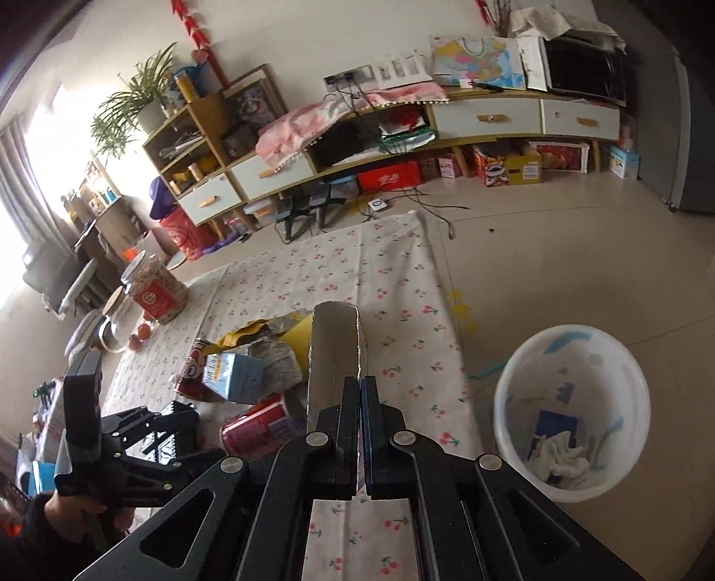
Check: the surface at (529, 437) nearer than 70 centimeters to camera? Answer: Yes.
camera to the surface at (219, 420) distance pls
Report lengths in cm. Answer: 31.0 centimeters.
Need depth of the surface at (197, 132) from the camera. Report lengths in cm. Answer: 92.4 centimeters.
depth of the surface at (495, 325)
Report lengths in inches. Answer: 24.5 inches.
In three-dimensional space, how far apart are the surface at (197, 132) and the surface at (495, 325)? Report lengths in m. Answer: 1.444 meters.
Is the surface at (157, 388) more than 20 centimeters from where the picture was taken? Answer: Yes.
